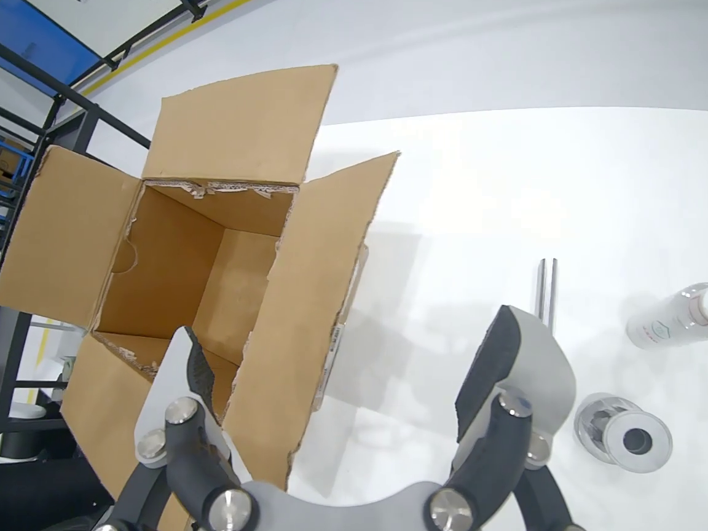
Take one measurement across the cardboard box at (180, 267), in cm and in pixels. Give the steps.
Real size ≈ 47.0 cm
Endpoints: (107, 487), (244, 77)
Size in the image = sqrt((244 - 107)^2 + (487 - 77)^2) = 432 px
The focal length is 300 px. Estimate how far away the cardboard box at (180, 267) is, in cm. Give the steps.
Depth = focal length * real size / size in the image = 300 * 47.0 / 432 = 32.6 cm
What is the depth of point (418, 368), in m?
0.35
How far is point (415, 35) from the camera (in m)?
1.25
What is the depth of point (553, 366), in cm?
8.1
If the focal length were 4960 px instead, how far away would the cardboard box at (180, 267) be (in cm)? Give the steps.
Depth = focal length * real size / size in the image = 4960 * 47.0 / 432 = 539.6 cm
